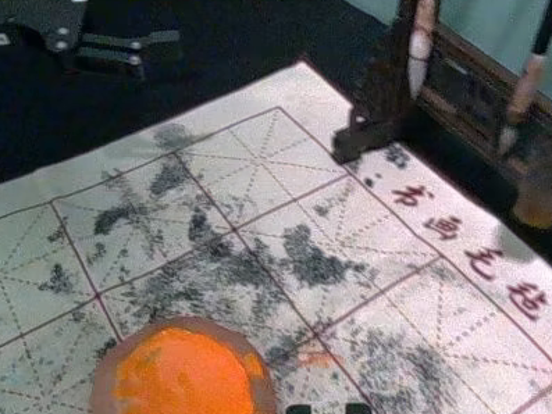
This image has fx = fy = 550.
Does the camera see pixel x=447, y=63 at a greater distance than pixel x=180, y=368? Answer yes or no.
Yes.
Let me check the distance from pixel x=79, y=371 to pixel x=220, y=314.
Approximately 0.086 metres.
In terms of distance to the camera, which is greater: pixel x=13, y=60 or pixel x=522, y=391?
pixel x=13, y=60
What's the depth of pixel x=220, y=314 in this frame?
Looks like 0.332 metres.
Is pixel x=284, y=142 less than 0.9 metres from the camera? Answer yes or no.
Yes.
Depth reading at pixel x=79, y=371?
Approximately 0.312 metres.
